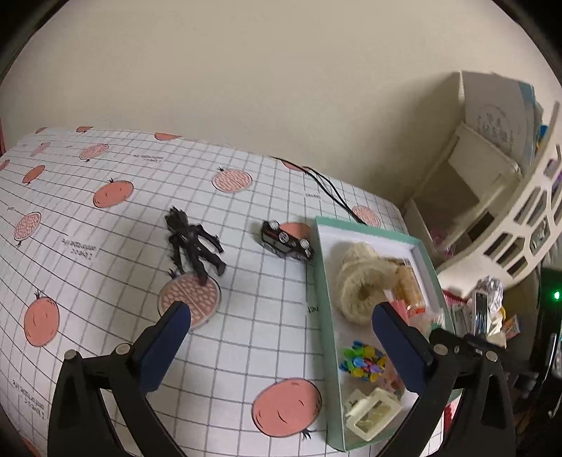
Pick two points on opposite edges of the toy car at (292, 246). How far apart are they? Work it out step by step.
True size ≈ 7.2 cm
Endpoints: (261, 229), (312, 258)
Size in the image = sqrt((312 - 261)^2 + (258 - 229)^2) = 59 px
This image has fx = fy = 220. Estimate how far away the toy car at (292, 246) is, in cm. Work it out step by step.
Depth = focal length * true size / size in the image = 220 * 7.2 / 59 = 26.8 cm
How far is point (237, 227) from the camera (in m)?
0.29
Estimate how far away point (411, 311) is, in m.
0.26
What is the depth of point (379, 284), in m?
0.25
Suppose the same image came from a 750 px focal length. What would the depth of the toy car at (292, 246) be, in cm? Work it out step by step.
Depth = focal length * true size / size in the image = 750 * 7.2 / 59 = 91.5 cm
